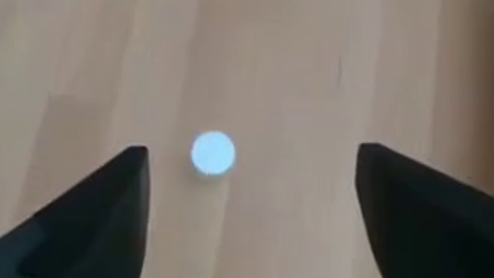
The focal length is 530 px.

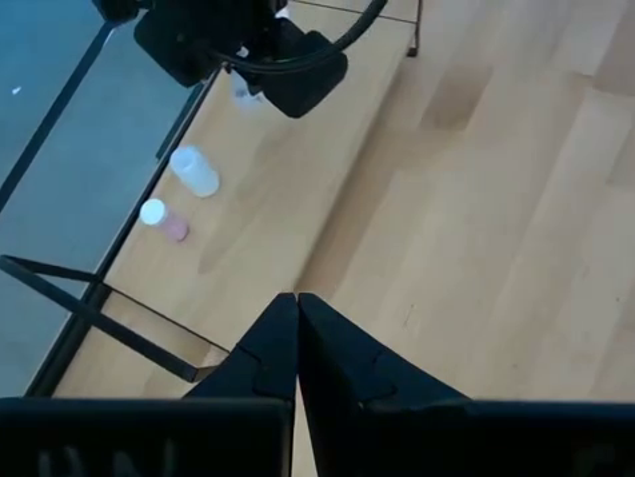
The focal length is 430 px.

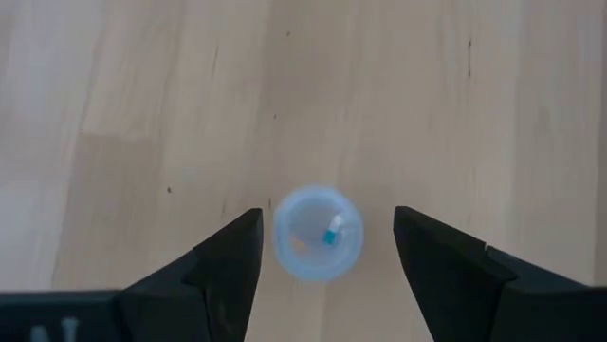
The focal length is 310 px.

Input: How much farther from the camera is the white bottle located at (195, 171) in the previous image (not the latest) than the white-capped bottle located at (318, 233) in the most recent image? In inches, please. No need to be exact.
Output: 11 inches.
